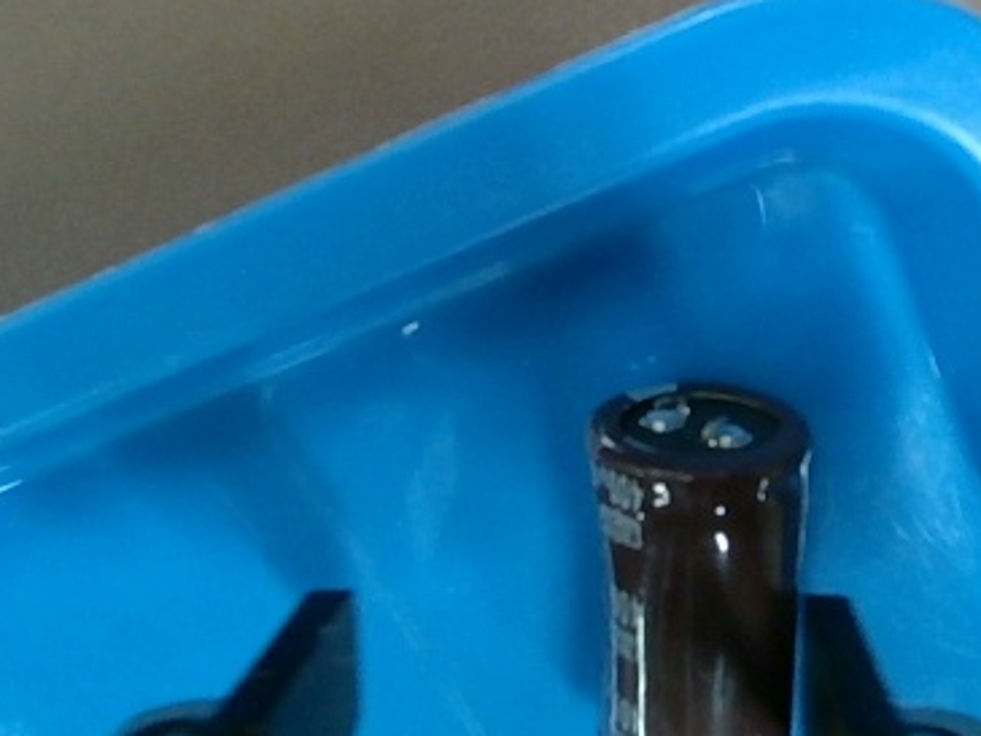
> How far are you from the dark maroon cylindrical electrolytic capacitor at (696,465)? Measure from the fingertips. Answer in a sentence.
Distance from the claw tips to the dark maroon cylindrical electrolytic capacitor is estimated at 5.5 cm.
